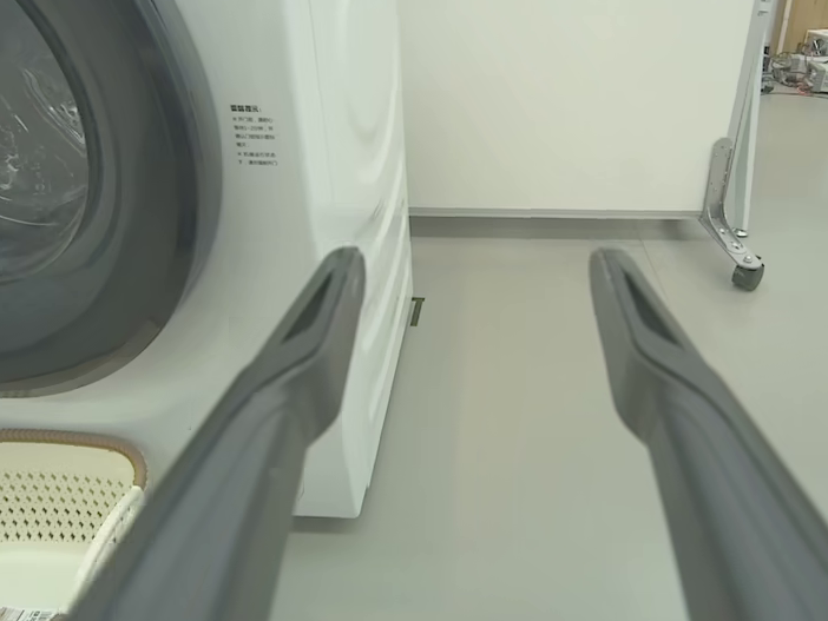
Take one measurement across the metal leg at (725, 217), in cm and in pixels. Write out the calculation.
Actual size: about 25.5 cm
Endpoints: (711, 162), (744, 288)
Apparent size = sqrt((744 - 711)^2 + (288 - 162)^2) = 130 px
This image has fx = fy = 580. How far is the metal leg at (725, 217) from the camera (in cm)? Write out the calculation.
Depth = focal length * actual size / apparent size = 580 * 25.5 / 130 = 113.8 cm
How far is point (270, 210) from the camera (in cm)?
44.7
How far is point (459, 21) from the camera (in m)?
1.005
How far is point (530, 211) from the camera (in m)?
1.174
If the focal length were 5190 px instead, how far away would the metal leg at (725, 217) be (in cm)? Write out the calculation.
Depth = focal length * actual size / apparent size = 5190 * 25.5 / 130 = 1018.0 cm
